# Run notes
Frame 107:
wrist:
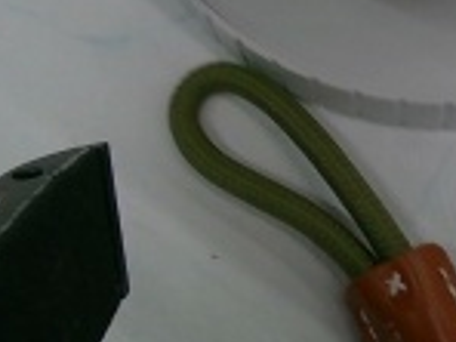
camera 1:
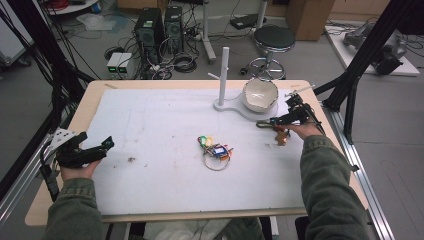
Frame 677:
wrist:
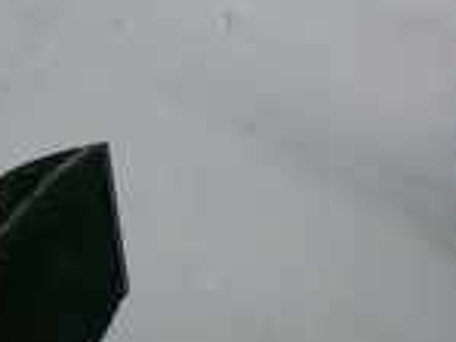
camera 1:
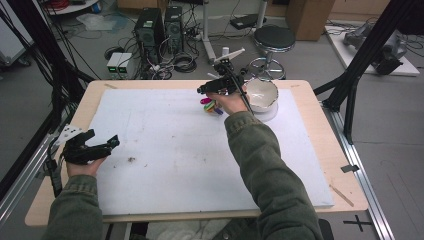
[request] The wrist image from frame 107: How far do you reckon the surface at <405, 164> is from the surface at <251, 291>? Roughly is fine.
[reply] 5 cm
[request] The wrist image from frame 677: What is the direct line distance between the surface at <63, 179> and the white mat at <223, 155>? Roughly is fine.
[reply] 21 cm
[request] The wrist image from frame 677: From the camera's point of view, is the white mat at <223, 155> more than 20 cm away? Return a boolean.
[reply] True
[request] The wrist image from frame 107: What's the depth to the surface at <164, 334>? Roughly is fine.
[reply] 16 cm
